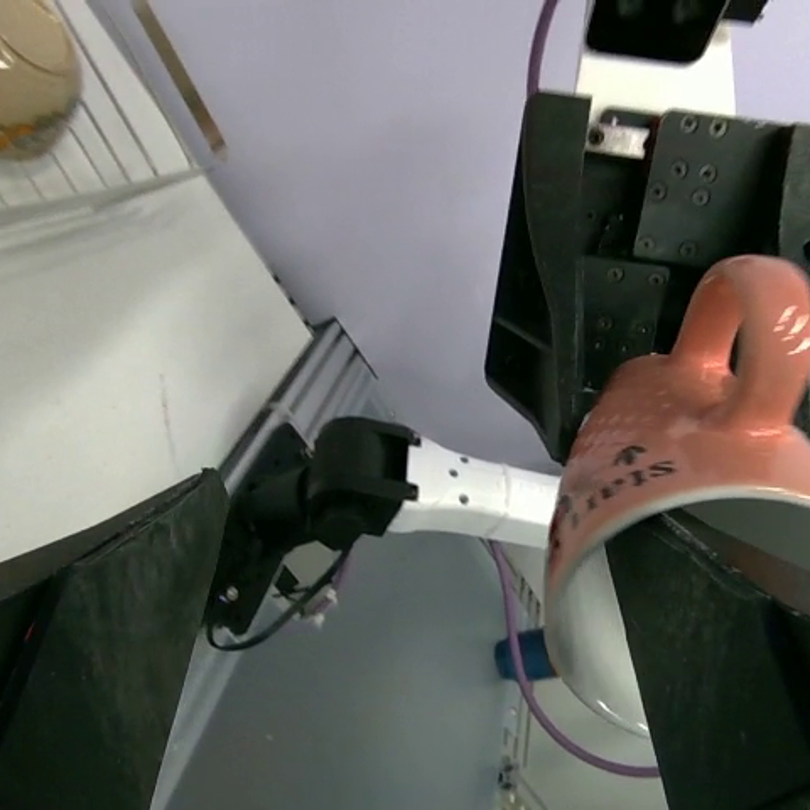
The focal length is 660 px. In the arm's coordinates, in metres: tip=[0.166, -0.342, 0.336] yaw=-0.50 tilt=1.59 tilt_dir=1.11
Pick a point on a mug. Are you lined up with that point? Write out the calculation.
Mug: pixel (697, 437)
Where the gripper would land if lowered straight down: (411, 487)
Offset right in the picture ≈ 0.006 m
Offset up in the picture ≈ -0.006 m (measured parallel to the ground, though from here the point appears above the landing spot)
Picture right, in the arm's axes = (cos(yaw), sin(yaw)) = (cos(-0.50), sin(-0.50)) = (0.878, -0.479)
Picture up, in the arm's axes = (-sin(yaw), cos(yaw)) = (0.479, 0.878)
Move = offset right × picture right + offset up × picture up = 0.006 × (0.878, -0.479) + (-0.006) × (0.479, 0.878) = (0.002, -0.008) m
Target = tip + move = (0.166, -0.342) + (0.002, -0.008) = (0.168, -0.350) m
Distance to move = √(0.002² + (-0.008)²) = 0.008 m
Lined up (within 0.02 m)? 0.008 < 0.02, so yes
